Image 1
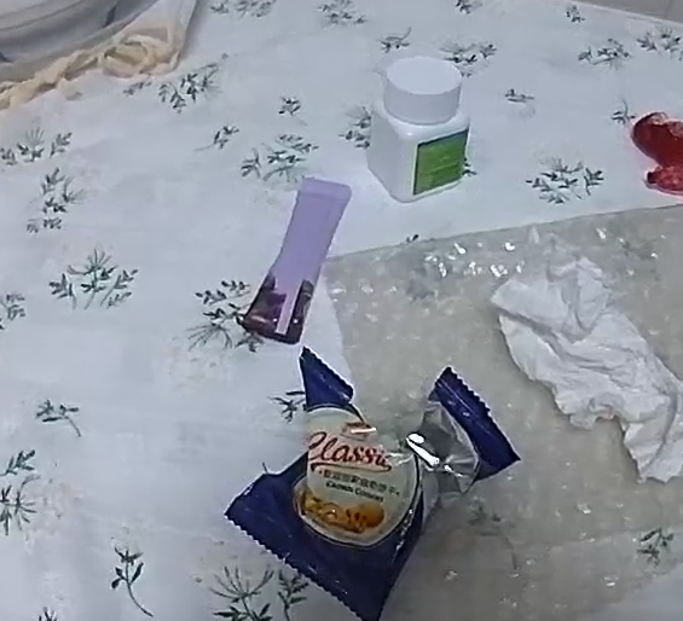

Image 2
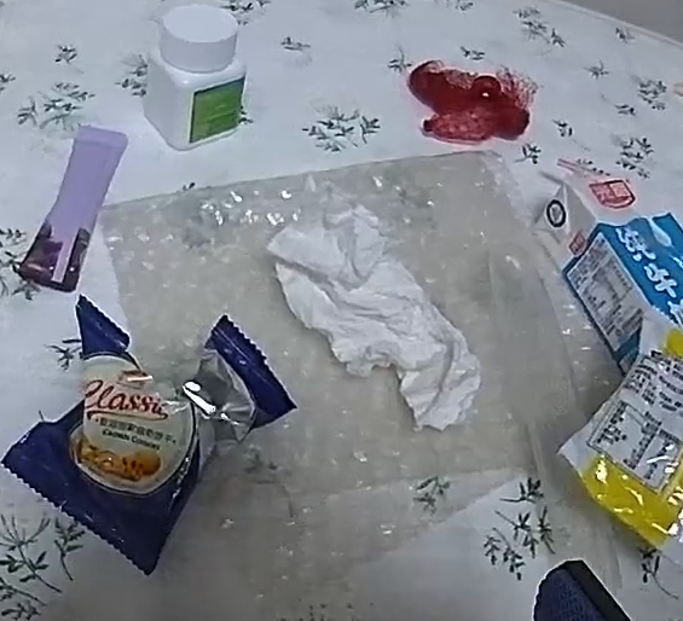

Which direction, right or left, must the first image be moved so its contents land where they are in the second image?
Left.
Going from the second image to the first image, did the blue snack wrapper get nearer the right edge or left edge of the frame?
Right edge.
